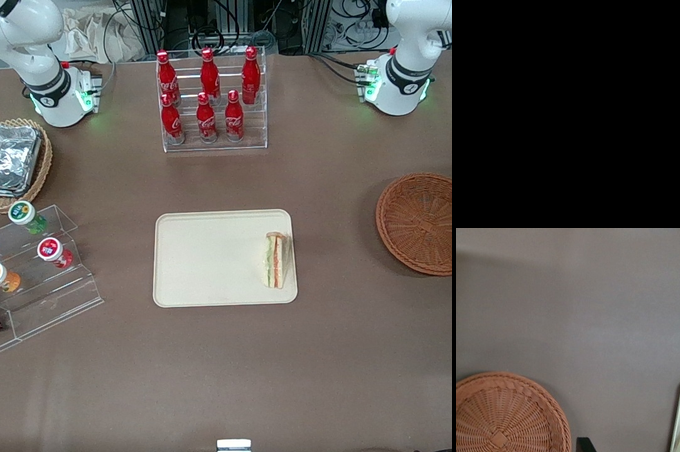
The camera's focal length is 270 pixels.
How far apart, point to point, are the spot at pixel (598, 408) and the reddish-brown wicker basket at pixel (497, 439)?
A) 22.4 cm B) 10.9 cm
A) 22.4 cm

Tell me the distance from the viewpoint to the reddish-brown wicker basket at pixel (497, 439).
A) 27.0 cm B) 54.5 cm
B) 54.5 cm

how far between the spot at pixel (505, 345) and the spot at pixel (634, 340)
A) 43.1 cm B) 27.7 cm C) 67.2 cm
B) 27.7 cm

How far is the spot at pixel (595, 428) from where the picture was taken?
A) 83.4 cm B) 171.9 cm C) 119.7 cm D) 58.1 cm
D) 58.1 cm

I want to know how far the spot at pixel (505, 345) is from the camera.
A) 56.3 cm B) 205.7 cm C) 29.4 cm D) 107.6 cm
A) 56.3 cm

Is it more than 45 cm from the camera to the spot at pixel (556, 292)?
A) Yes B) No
A) Yes

